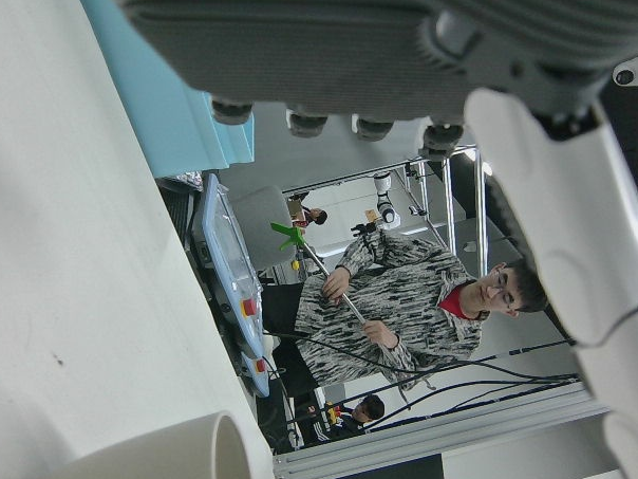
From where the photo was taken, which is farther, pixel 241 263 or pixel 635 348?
pixel 241 263

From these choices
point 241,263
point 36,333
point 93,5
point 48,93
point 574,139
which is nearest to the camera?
point 574,139

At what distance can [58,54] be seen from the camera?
41.1 cm

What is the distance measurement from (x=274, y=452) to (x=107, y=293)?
2.327 feet

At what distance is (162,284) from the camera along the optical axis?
52.9 centimetres

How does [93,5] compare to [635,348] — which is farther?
[93,5]

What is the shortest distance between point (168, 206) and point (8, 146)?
50.9cm

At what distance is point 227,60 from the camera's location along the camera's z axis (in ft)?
0.274

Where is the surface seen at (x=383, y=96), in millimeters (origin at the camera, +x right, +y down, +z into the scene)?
(12, -27, 90)

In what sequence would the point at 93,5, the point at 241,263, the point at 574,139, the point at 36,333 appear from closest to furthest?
the point at 574,139, the point at 36,333, the point at 93,5, the point at 241,263

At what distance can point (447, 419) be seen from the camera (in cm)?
85.8

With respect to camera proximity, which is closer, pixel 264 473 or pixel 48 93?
pixel 48 93

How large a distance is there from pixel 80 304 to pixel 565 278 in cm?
34.9

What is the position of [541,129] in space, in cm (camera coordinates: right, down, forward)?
(3.3, -1.6, 7.2)

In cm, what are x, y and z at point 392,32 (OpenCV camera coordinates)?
(1.1, -3.2, 7.5)

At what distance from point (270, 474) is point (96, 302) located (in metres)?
0.571

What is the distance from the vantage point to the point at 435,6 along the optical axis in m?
0.063

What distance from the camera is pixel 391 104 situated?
0.092m

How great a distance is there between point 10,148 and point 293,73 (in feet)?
0.981

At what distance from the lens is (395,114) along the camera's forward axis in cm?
9.6

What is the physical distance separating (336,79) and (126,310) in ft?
1.279

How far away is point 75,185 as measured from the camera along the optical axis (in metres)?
0.387

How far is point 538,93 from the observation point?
7.0 centimetres
